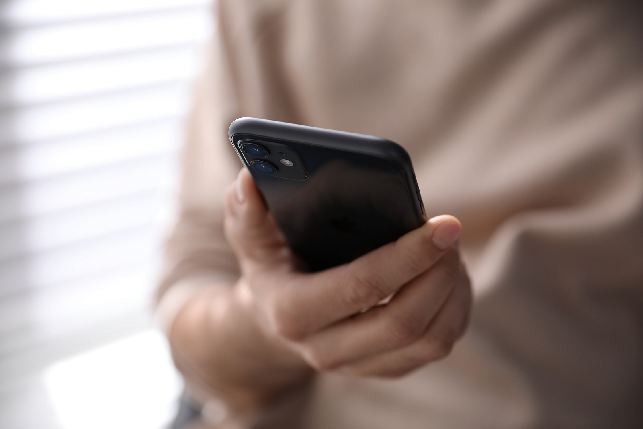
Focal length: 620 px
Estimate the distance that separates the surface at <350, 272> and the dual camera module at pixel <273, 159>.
6.2 cm
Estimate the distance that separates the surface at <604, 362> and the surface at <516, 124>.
14.4 cm
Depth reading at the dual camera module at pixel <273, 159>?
25.2 cm
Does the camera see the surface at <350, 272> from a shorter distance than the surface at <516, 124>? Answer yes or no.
yes
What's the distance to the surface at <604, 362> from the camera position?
34.3 cm
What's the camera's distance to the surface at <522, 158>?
36.2 cm
